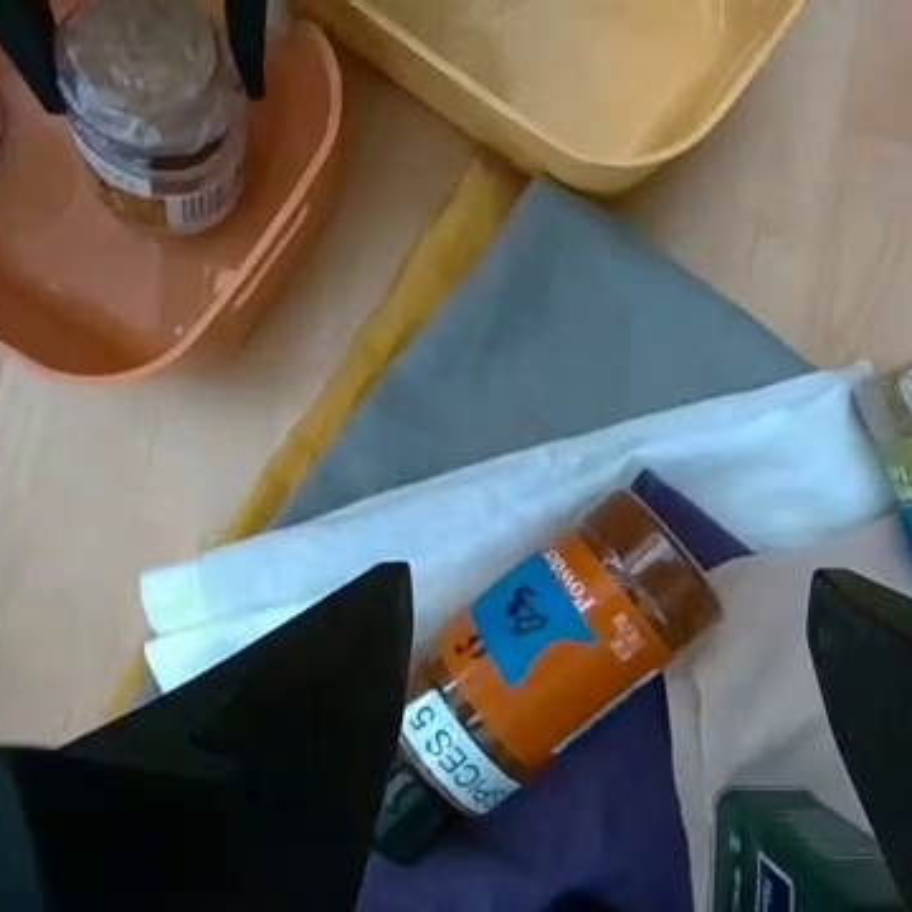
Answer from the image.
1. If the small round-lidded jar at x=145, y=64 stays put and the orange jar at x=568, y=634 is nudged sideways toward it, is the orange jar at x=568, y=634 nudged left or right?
left
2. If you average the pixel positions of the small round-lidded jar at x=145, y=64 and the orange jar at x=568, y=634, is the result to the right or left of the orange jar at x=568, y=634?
left
